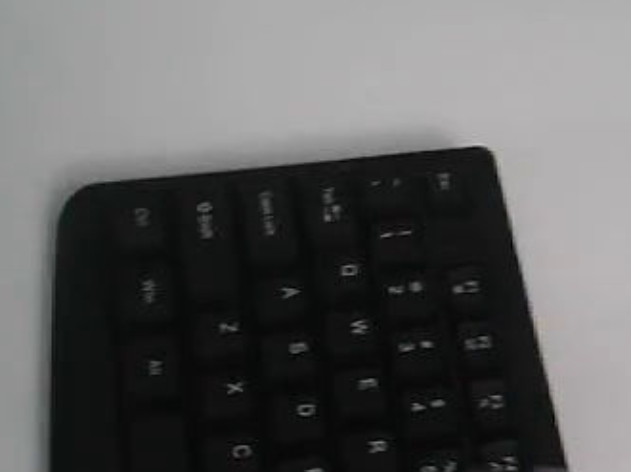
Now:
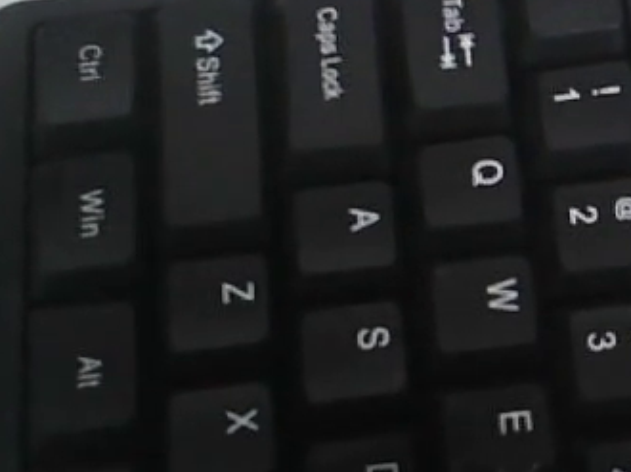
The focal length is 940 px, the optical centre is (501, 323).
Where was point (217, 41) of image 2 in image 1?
[208, 207]
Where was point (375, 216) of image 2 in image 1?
[295, 291]
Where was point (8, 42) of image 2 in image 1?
[92, 205]
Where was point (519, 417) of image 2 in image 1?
[370, 382]
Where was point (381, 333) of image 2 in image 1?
[301, 345]
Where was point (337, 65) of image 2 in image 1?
[272, 219]
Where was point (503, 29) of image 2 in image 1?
[354, 203]
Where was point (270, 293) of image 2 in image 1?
[245, 329]
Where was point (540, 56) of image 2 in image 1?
[372, 215]
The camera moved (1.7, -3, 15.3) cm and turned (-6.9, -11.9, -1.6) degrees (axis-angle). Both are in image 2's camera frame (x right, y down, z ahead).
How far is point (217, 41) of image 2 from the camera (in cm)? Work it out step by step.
Match in image 1: (208, 207)
Lens distortion: small
With the camera's turn undone = (208, 207) rotated by (6.9, 11.9, 1.6) degrees = (413, 91)
Disparity in x = 413 - 217 = 196 px
Pixels from centre = 413 - 501 = -88 px
Depth = (focal length * move right - pixels from centre * move ahead) / disparity = (940 * 1.7 - (-88) * 15.3) / 196 = (1598 - (-1346.4)) / 196 = 2944.4 / 196 = 15.0 cm
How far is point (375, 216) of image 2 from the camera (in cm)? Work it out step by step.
Match in image 1: (295, 291)
Lens distortion: small
With the camera's turn undone = (295, 291) rotated by (6.9, 11.9, 1.6) degrees = (495, 175)
Disparity in x = 495 - 375 = 120 px
Pixels from centre = 495 - 501 = -6 px
Depth = (focal length * move right - pixels from centre * move ahead) / disparity = (940 * 1.7 - (-6) * 15.3) / 120 = (1598 - (-91.8)) / 120 = 1689.8 / 120 = 14.1 cm
